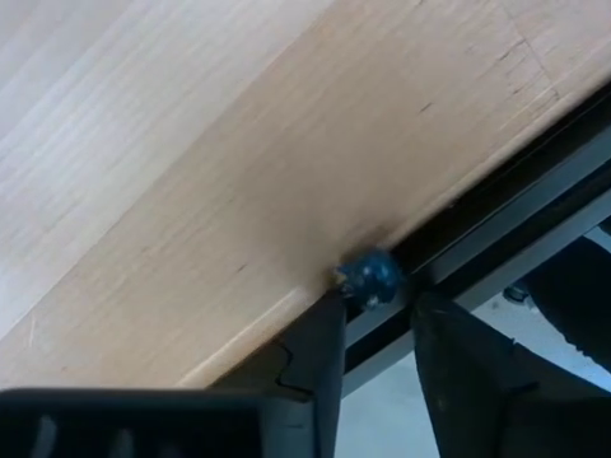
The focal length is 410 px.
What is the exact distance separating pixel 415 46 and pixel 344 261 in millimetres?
52

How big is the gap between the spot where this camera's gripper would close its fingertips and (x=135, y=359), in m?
0.068

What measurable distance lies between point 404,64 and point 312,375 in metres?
0.065

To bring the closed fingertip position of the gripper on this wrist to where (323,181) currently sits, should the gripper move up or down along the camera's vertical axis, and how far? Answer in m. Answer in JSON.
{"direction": "up", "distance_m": 0.031}

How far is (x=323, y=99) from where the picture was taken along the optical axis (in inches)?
3.53

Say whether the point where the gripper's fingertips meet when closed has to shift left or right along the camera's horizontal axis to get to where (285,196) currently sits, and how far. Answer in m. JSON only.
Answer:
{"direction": "left", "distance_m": 0.021}

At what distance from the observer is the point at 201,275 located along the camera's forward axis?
108 millimetres

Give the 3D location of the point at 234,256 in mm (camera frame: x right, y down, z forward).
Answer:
(-18, 7, 105)

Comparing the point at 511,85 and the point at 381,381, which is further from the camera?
the point at 381,381

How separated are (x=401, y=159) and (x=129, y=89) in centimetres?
6.2

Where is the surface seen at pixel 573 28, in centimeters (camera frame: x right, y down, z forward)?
(5.5, -4.1, 8.1)

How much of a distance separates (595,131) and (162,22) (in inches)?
3.71

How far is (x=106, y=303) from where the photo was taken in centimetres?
11.2

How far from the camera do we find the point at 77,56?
9.0cm

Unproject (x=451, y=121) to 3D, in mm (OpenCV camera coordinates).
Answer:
(32, -24, 90)

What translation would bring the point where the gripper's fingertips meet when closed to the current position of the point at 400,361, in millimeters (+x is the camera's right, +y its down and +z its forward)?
(10, 17, 4)

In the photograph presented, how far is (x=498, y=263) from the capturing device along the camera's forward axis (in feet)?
0.315

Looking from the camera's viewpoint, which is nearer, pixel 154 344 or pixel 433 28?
pixel 433 28

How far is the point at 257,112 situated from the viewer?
0.092m

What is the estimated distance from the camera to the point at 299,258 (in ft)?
0.342

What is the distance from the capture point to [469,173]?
9.4cm

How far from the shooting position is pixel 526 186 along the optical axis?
0.090m

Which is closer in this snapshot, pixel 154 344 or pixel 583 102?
pixel 583 102

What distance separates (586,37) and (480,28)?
22mm

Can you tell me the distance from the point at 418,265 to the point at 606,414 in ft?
0.207
